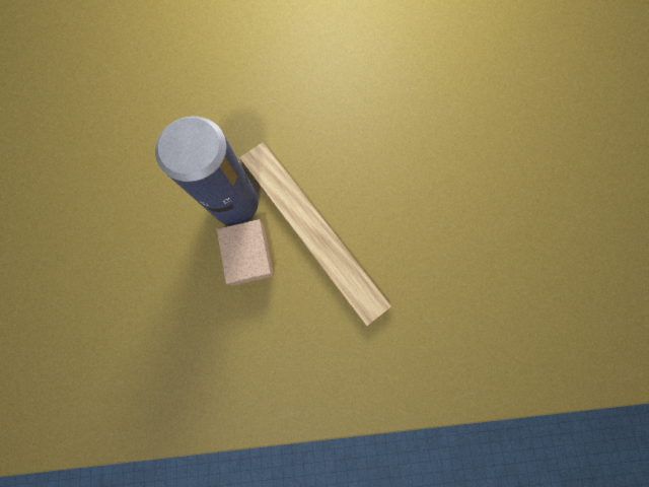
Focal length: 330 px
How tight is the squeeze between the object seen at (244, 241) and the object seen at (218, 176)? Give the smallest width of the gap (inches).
0.2 inches
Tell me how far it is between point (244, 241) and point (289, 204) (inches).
2.6 inches
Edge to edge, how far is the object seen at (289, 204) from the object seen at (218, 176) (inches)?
0.3 inches
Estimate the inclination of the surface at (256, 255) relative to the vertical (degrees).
90°
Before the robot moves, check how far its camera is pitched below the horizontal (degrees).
78°
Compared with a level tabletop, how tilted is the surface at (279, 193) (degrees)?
0°
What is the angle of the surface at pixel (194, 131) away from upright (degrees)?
90°
